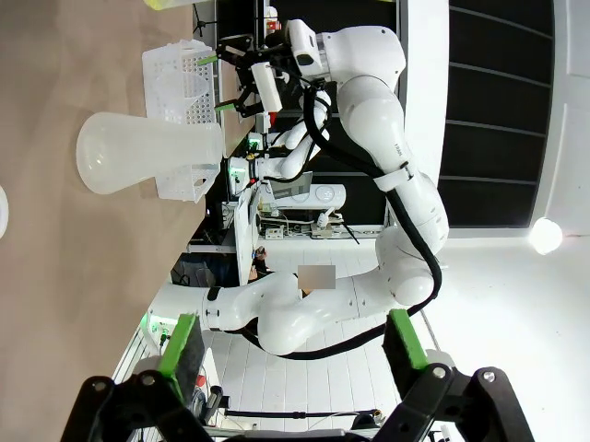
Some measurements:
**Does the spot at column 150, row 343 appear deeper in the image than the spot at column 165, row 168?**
yep

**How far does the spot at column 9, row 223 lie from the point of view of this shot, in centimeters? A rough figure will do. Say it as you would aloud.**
twenty-two centimetres

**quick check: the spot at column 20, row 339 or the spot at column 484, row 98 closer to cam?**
the spot at column 20, row 339

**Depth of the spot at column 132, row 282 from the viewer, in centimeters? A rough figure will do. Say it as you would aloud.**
forty-seven centimetres

